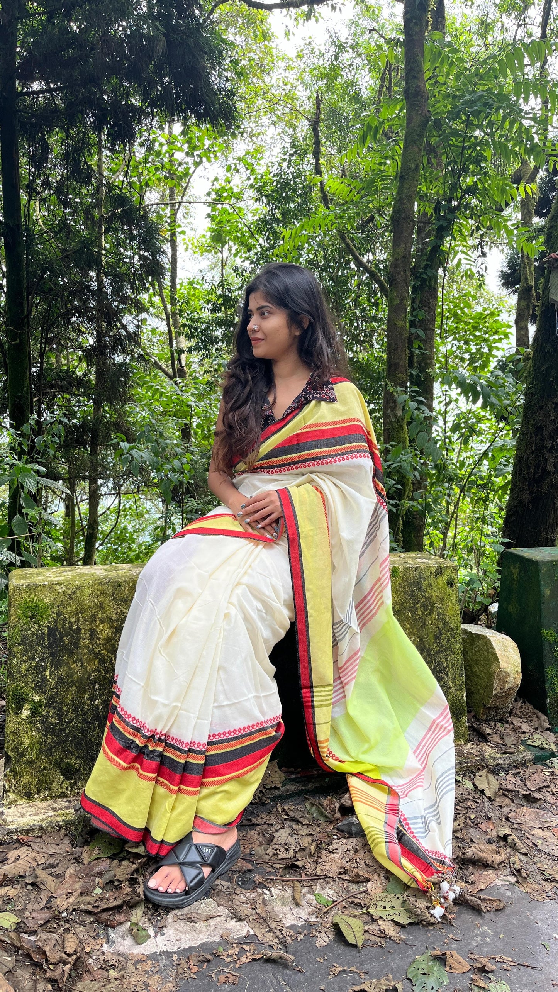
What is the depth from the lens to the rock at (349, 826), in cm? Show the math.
Edges: (334, 827), (362, 827)
True span parallel to the image plane ≈ 8.4 cm
Span in the image = 362 − 334 = 28 px
Focal length ≈ 620 px
Depth = focal length × true span / span in the image = 620 × 8.4 / 28 = 186.0 cm
